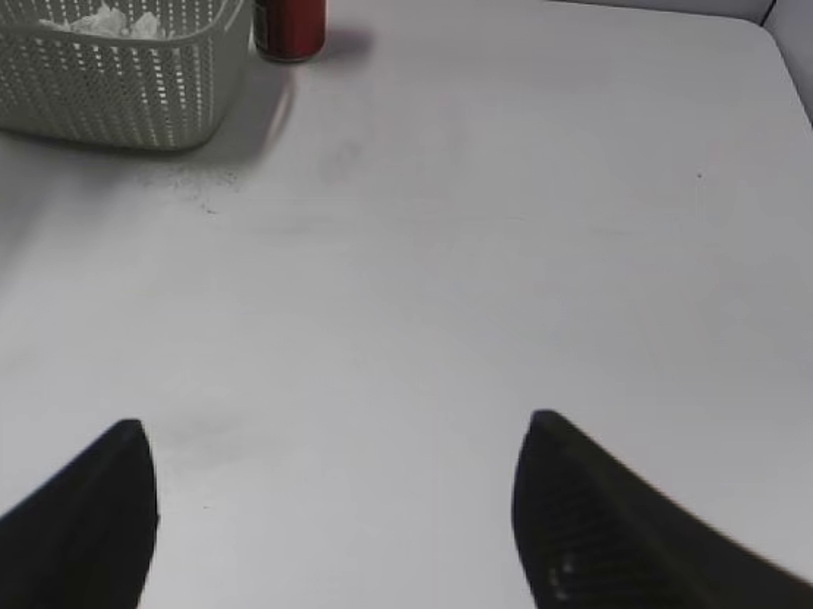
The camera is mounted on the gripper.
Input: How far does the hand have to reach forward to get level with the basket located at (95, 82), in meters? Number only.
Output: 0.334
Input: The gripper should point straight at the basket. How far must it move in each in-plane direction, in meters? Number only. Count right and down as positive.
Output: [-0.132, -0.029]
